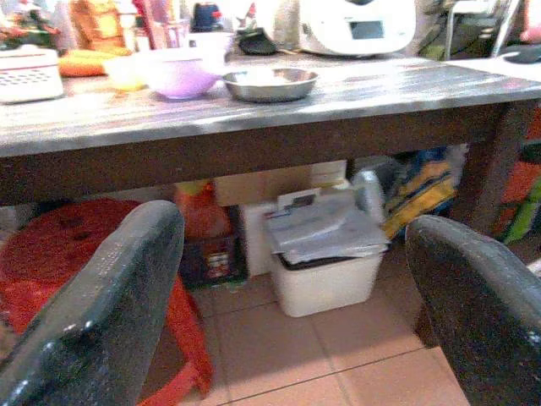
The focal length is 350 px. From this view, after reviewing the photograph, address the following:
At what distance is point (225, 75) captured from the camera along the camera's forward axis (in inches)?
21.61

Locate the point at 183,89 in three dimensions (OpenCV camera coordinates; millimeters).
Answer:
(-131, -170, 514)

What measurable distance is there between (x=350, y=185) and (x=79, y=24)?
90.1cm

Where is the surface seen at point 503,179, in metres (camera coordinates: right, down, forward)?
(0.453, -0.044, 0.665)

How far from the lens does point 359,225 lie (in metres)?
1.022

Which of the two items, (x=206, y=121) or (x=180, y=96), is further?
(x=180, y=96)

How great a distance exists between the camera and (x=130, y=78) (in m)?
0.590

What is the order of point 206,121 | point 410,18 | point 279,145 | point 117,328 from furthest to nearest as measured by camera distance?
point 410,18, point 279,145, point 206,121, point 117,328

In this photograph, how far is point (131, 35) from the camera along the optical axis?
2.806ft

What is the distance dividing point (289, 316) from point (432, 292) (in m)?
1.029

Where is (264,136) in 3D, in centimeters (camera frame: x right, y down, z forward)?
(-1.0, -9.1, 47.4)

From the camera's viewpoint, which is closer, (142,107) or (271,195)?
(142,107)

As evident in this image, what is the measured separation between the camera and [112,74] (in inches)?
23.25

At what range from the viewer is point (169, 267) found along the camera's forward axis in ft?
0.289

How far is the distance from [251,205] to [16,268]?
2.023 ft

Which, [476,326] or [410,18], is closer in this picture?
[476,326]

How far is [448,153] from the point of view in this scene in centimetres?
100.6

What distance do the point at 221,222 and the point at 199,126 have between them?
707 mm

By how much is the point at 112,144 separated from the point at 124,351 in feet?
1.304

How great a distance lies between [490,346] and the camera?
2.58 inches

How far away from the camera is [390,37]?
0.847m

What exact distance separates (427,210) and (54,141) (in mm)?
957

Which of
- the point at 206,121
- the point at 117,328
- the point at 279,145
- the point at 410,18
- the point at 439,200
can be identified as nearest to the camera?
the point at 117,328
